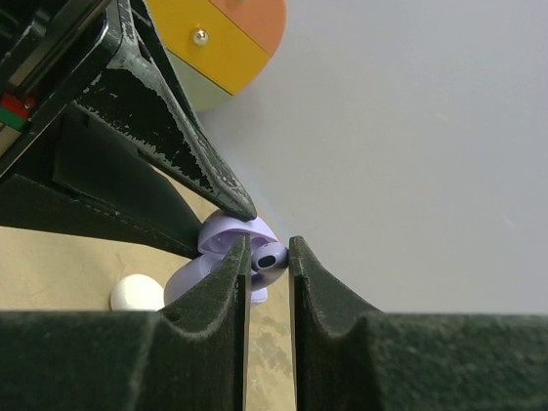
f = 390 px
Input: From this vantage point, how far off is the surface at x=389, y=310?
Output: Maybe 59.8 cm.
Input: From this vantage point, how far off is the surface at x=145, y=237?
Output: Maybe 13.7 cm.
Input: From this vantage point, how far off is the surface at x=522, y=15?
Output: Maybe 49.5 cm.
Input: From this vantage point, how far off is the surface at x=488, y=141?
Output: Maybe 52.5 cm.
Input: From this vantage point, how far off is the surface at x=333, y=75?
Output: Maybe 59.9 cm.
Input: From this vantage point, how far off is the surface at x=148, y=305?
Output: Maybe 31.2 cm.
